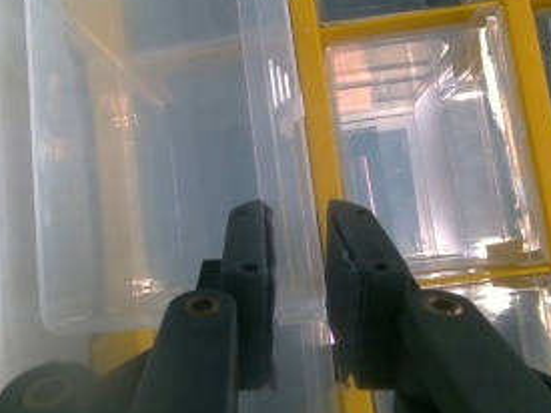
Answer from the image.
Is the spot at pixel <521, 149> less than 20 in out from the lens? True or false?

true

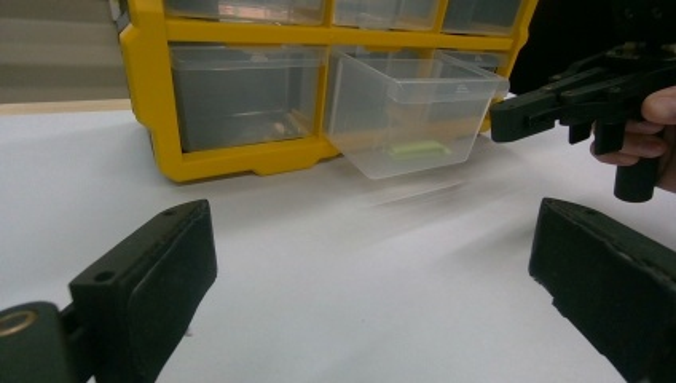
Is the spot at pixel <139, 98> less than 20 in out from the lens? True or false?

true

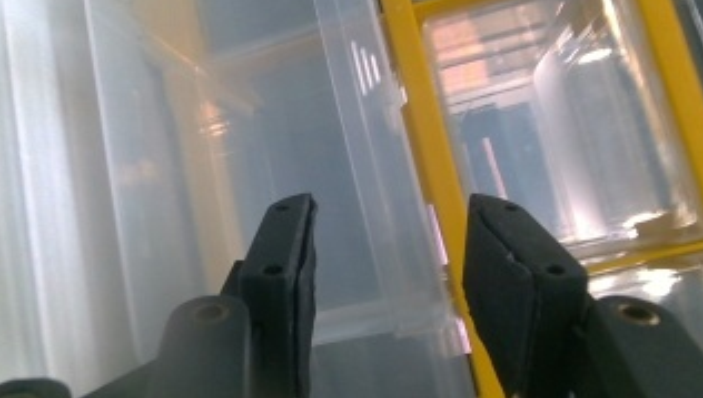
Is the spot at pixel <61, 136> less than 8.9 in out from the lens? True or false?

true

